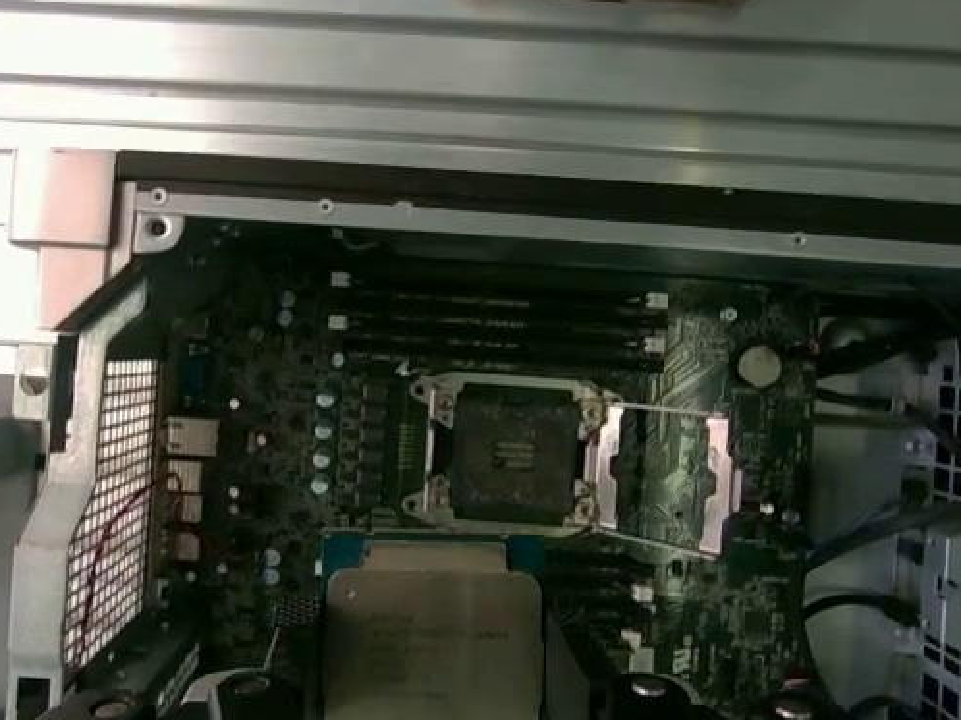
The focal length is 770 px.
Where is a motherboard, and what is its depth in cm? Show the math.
Location: (618, 419)
Endpoints: (167, 440), (805, 493)
Size in pixels = √((805 - 167)² + (493 - 440)²) = 640 px
Real size ≈ 30.2 cm
Distance from the camera = focal length × real size / size in pixels = 770 × 30.2 / 640 = 36.3 cm
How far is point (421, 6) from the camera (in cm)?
40.1
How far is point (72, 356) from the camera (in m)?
0.242
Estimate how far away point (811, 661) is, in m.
0.357
